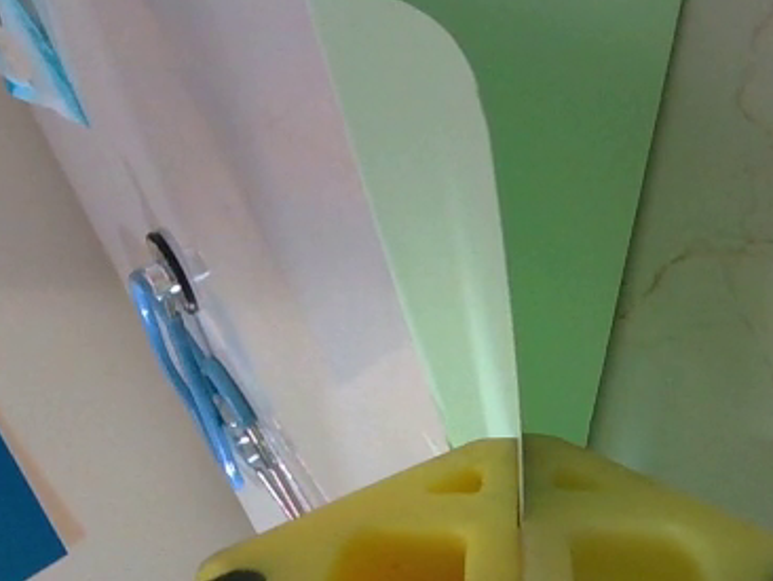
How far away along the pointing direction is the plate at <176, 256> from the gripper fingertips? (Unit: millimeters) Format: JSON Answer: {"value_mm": null}
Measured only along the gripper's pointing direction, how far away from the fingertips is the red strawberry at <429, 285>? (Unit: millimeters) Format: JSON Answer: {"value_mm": null}
the move, not forward, that aims the claw at the paper at <554, 163>? (Unit: millimeters) Format: JSON Use signs: + is left and up. Answer: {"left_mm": -4, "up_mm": 32}
